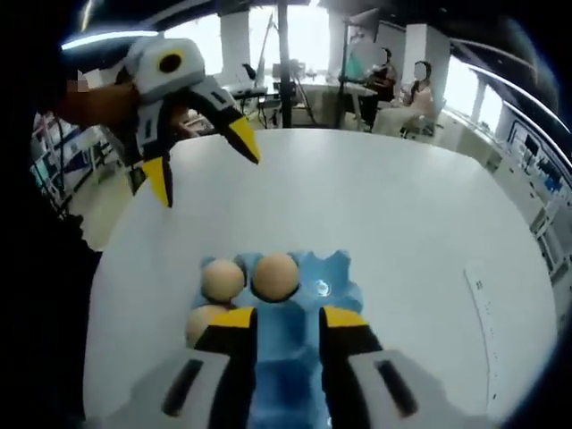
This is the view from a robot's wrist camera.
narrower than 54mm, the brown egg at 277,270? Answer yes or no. yes
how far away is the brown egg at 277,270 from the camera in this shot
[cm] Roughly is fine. 14cm
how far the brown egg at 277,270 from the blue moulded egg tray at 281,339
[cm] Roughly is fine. 6cm
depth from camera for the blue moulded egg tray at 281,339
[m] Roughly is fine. 0.12m
